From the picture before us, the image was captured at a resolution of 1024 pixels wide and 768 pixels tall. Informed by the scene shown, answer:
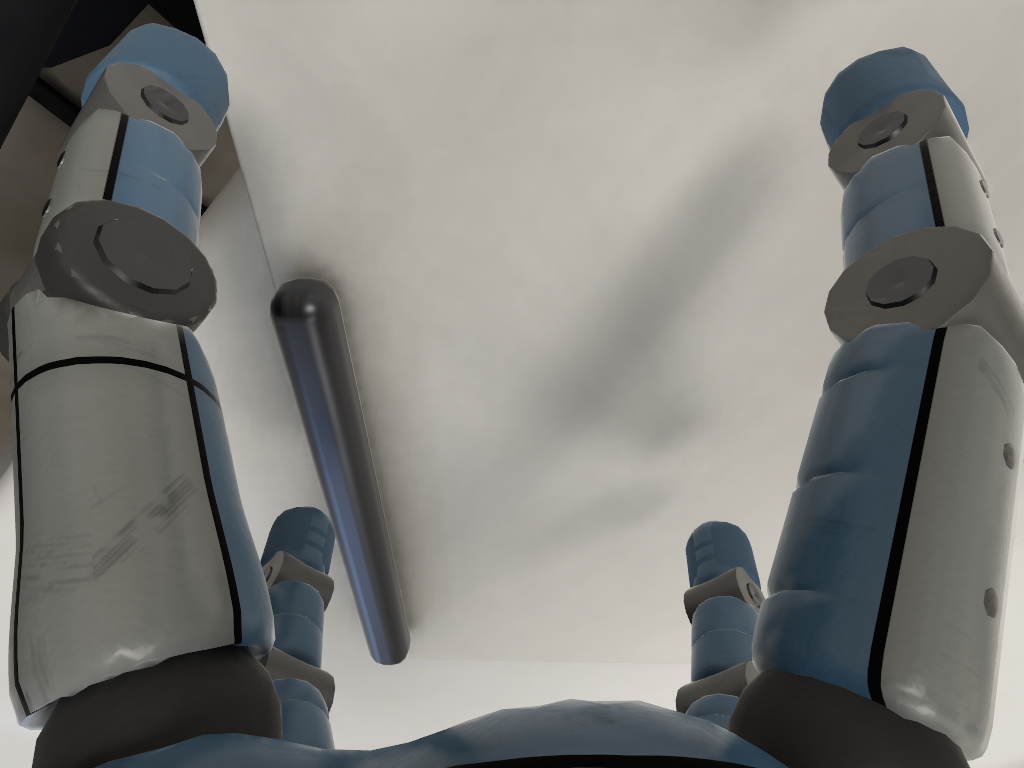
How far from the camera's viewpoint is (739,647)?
12.0 cm

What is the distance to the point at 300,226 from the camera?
14.1 centimetres

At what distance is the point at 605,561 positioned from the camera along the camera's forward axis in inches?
8.44

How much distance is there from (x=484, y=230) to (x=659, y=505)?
10.5cm

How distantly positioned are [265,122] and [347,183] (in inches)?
0.76

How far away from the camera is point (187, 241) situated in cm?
6.6

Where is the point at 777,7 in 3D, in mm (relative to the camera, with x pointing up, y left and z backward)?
(68, -48, -113)

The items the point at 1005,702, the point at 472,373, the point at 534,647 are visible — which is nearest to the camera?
the point at 472,373

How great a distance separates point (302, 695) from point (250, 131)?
0.356ft

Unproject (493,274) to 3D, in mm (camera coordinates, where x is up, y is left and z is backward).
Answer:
(26, 4, -148)

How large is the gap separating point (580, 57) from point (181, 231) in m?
0.084

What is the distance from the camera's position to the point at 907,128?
7.4 cm

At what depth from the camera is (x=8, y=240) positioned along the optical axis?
101.5cm

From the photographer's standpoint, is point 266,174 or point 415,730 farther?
point 415,730

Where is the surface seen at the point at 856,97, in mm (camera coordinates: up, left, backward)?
(38, -46, -84)

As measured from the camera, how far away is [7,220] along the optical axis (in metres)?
0.993

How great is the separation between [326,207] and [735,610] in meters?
0.122

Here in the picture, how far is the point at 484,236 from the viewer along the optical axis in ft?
0.465

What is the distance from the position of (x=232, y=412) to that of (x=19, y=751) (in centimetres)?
30.4

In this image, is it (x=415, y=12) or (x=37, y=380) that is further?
(x=415, y=12)

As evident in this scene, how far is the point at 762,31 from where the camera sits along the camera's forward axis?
0.378ft

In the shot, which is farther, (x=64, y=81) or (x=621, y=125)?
(x=64, y=81)

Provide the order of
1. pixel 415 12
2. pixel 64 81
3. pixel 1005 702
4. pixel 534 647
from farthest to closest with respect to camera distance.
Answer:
1. pixel 64 81
2. pixel 1005 702
3. pixel 534 647
4. pixel 415 12
